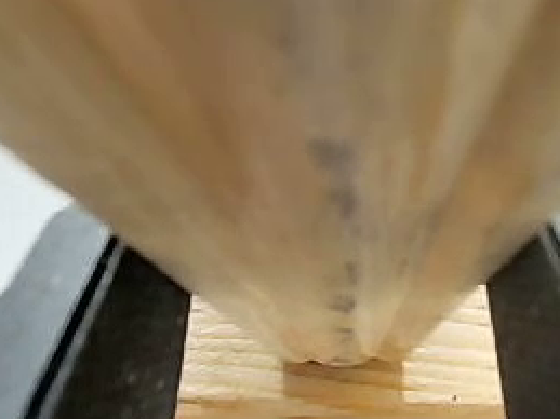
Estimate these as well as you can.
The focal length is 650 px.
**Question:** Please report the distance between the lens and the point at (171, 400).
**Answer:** ~8.8 centimeters

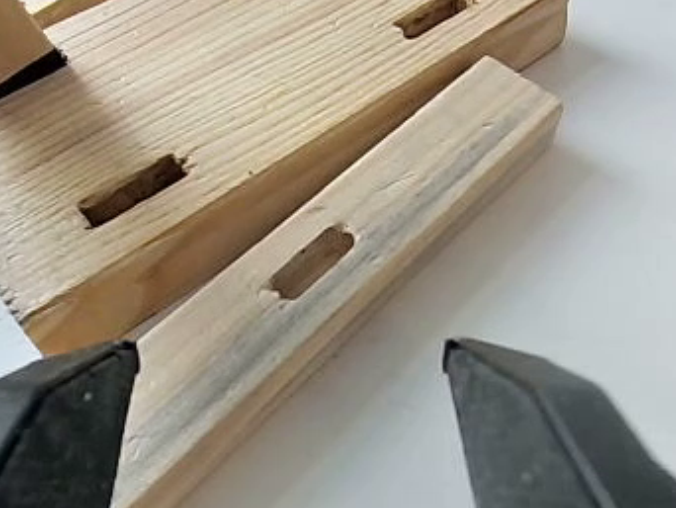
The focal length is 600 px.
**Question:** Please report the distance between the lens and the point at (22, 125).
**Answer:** ~19.5 centimeters

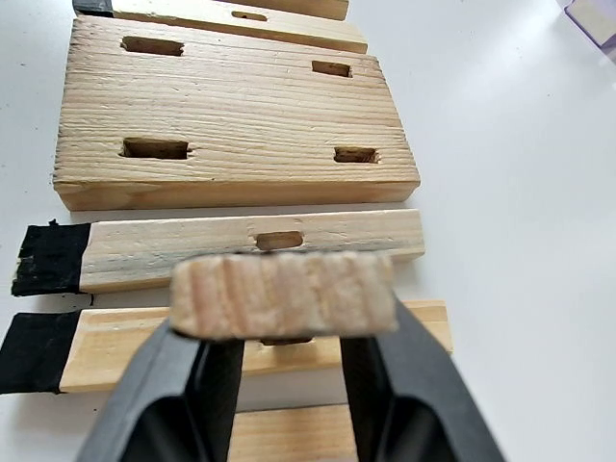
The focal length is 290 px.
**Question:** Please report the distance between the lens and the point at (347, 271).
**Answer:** ~6.0 centimeters

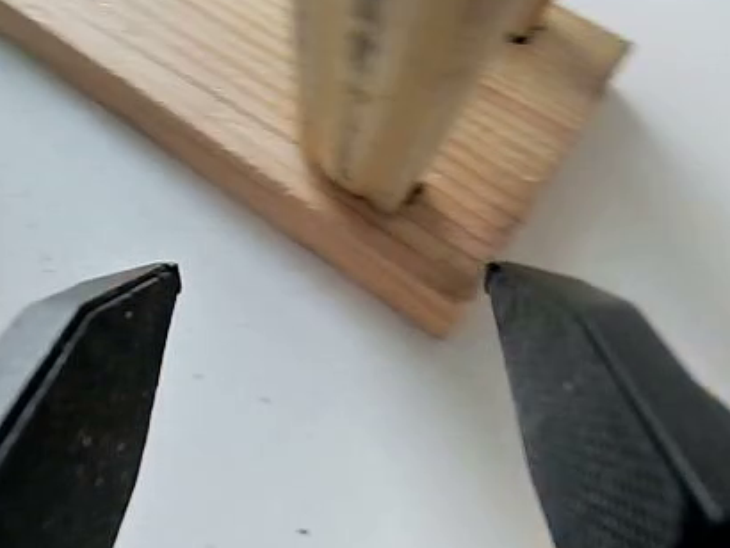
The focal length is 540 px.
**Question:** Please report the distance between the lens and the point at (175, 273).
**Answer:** ~9.7 centimeters

